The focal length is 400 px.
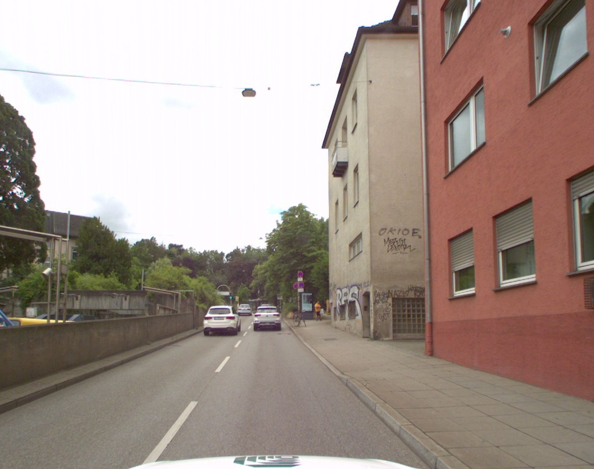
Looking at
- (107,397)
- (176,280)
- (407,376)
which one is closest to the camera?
(107,397)

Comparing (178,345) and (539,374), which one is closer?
(539,374)

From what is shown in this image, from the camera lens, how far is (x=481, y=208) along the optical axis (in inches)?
338

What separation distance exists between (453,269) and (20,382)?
368 inches

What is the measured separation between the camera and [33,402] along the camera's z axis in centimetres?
581

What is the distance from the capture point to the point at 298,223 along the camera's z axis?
40.1m

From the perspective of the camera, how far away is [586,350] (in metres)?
5.57

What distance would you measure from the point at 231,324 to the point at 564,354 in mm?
16296

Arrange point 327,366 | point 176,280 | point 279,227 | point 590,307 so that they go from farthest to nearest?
point 279,227
point 176,280
point 327,366
point 590,307

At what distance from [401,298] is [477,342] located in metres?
7.88

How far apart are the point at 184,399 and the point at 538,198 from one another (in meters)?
6.58

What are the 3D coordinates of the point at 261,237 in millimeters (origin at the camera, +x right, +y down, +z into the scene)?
(-4494, 450, 49052)

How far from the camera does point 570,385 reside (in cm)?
575

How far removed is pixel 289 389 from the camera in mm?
7058

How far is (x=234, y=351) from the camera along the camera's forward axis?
1353 cm

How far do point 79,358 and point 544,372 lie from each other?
9.33 m

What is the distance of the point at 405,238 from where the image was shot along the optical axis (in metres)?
16.9

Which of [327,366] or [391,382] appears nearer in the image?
[391,382]

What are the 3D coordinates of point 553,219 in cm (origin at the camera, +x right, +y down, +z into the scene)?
(382, -17, 652)

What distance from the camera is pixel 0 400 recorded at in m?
5.41

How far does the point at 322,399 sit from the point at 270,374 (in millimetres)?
2502

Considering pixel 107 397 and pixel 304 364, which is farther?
pixel 304 364

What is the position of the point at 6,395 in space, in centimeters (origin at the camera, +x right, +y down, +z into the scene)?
(-473, 253, 572)
